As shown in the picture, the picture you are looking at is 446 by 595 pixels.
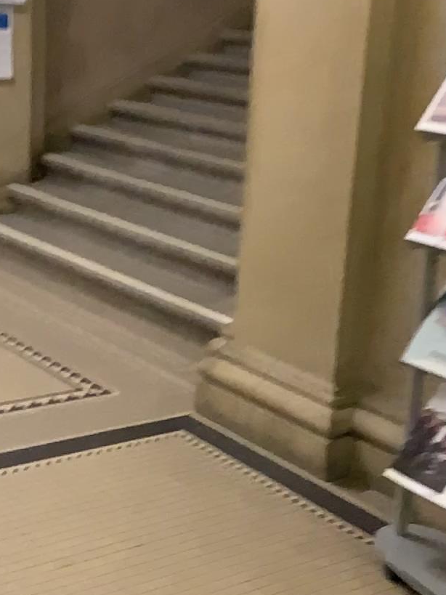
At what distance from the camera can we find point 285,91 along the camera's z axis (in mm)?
3822

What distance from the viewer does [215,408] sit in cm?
419

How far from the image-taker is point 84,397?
4.31 m

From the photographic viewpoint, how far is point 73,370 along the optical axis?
458 centimetres

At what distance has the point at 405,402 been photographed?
3.44 meters

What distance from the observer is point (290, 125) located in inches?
151

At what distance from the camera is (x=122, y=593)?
9.71 ft

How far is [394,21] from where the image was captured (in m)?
3.52

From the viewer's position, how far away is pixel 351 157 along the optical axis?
3.64 meters
